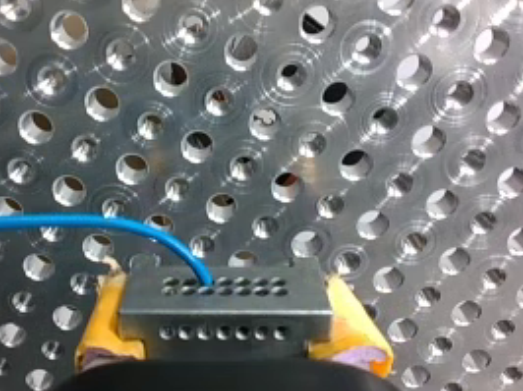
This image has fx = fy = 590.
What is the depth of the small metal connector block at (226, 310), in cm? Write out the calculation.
Actual size ≈ 3.9 cm
Endpoints: (120, 315), (328, 307)
Size in the image = √((328 - 120)² + (315 - 307)²) = 208 px
Distance = focal length × actual size / size in the image = 590 × 3.9 / 208 = 11.1 cm
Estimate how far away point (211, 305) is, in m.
0.11
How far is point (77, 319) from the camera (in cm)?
19.3
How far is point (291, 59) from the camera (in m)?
0.15
